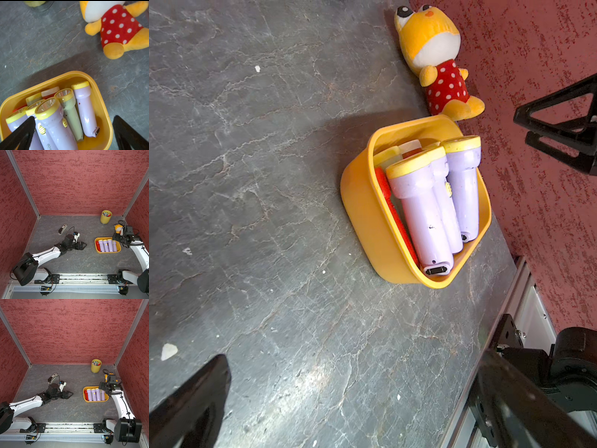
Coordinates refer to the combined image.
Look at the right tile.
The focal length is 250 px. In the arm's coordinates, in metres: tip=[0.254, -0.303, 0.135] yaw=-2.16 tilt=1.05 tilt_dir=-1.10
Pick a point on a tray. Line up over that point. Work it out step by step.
Tray: at (363, 217)
Spot straight below the gripper: (246, 349)
Gap right in the picture ≈ 0.088 m
Gap up in the picture ≈ 0.112 m
Picture right, in the arm's axes = (cos(yaw), sin(yaw)) = (cos(-2.16), sin(-2.16)) = (-0.556, -0.831)
Picture up, in the arm's axes = (-sin(yaw), cos(yaw)) = (0.831, -0.556)
Move = gap right × picture right + gap up × picture up = 0.088 × (-0.556, -0.831) + 0.112 × (0.831, -0.556) = (0.044, -0.135) m
New position = tip + move = (0.254, -0.303) + (0.044, -0.135) = (0.298, -0.438) m
Distance to move = √(0.044² + (-0.135)²) = 0.142 m
Lined up already (within 0.02 m)? 0.142 ≥ 0.02, so no
